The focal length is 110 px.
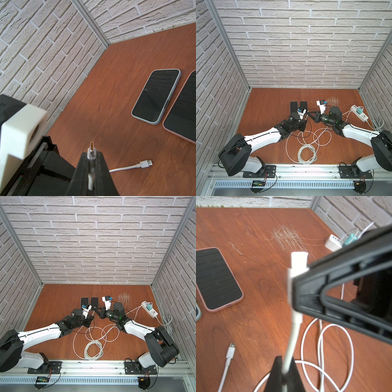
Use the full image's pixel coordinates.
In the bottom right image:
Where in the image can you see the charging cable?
(294, 326)

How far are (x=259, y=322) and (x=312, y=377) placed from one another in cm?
14.6

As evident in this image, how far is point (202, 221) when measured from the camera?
11.57 inches

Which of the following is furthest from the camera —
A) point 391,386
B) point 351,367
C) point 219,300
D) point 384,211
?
point 384,211

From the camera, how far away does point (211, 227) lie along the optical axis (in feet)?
0.968

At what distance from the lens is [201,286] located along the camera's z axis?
0.207 meters

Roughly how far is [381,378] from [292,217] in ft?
1.954

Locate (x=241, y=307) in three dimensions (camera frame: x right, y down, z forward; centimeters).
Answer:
(-11.2, 2.7, 22.3)

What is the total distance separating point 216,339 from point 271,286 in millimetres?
155

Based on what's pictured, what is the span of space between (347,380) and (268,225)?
48.4 centimetres

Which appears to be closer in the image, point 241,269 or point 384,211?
point 241,269

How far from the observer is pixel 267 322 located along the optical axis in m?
0.231

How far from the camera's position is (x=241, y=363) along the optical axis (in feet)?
0.588

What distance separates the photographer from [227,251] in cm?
27.7

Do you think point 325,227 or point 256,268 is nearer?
point 256,268

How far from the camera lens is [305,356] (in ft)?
0.750

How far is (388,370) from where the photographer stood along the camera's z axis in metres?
0.296

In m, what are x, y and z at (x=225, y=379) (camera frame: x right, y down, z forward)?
(-0.108, 0.126, 0.162)
